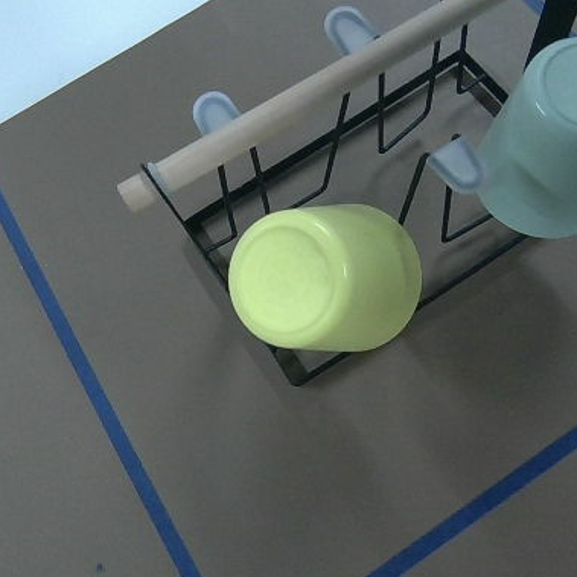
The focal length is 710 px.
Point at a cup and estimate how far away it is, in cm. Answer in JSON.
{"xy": [325, 277], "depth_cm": 29.2}
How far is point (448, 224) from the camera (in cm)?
46.6
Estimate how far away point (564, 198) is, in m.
0.352
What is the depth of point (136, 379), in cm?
45.2
